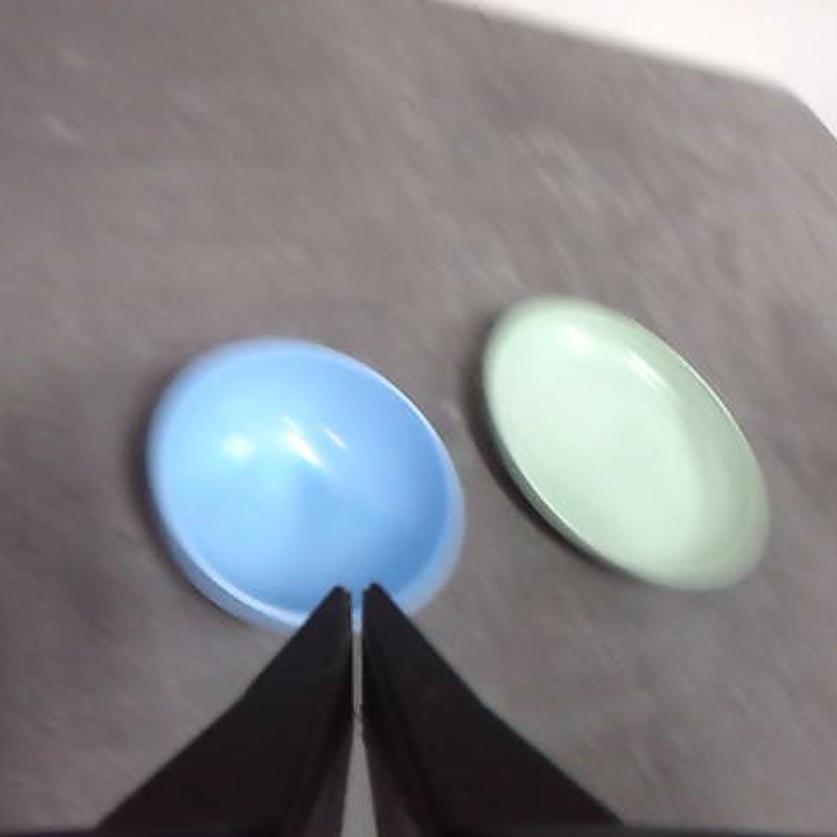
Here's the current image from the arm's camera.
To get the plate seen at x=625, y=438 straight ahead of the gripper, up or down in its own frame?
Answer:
down
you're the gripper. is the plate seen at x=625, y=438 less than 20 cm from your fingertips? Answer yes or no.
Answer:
no
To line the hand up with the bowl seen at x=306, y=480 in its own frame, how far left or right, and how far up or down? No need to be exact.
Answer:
3 cm to the left / 9 cm down
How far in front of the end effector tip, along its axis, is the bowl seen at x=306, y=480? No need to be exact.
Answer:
24 cm
